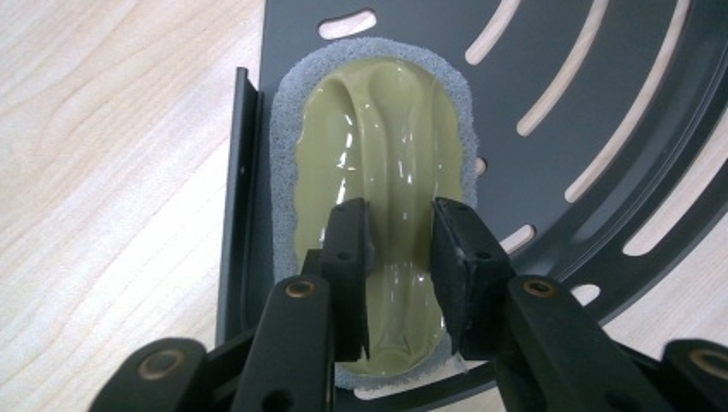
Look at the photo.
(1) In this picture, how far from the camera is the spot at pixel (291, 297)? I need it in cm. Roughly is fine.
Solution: Maybe 7 cm.
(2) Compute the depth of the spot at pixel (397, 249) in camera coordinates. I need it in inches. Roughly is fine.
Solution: The depth is 4 in.
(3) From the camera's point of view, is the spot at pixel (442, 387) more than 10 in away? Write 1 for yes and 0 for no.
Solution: 0
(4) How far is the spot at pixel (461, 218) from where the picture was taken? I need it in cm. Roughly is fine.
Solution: The depth is 9 cm.
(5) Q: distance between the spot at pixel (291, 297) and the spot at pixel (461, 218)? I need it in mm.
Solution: Somewhere around 47 mm.
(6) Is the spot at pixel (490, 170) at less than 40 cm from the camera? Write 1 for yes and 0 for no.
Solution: 1
